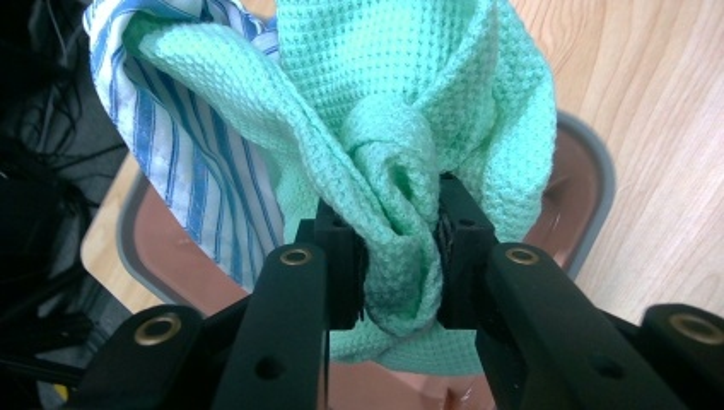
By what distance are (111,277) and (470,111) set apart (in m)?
0.41

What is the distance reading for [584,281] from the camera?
0.787 feet

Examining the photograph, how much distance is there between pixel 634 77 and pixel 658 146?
0.159 feet

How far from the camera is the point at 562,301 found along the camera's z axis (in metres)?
0.06

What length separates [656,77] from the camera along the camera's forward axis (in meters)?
0.24

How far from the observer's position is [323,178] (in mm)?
86

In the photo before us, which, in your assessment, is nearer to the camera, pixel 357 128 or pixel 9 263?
pixel 357 128

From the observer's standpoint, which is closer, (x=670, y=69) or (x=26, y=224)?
(x=670, y=69)

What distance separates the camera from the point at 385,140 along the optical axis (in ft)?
0.29

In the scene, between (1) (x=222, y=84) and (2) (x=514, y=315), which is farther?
(1) (x=222, y=84)

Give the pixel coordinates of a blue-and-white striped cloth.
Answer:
(183,163)

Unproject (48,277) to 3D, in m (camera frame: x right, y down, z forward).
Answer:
(-1.388, 0.320, 1.626)

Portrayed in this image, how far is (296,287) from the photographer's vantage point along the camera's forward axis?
0.07m

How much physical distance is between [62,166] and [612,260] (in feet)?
6.88

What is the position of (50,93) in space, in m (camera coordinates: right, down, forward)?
(-1.467, -0.528, 1.729)

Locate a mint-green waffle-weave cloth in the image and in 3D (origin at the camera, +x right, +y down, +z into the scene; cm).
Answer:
[402, 128], at (1.0, -1.8, 8.9)

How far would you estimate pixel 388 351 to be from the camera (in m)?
0.11

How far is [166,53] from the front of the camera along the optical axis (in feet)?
0.29

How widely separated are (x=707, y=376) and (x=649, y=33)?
0.28 meters
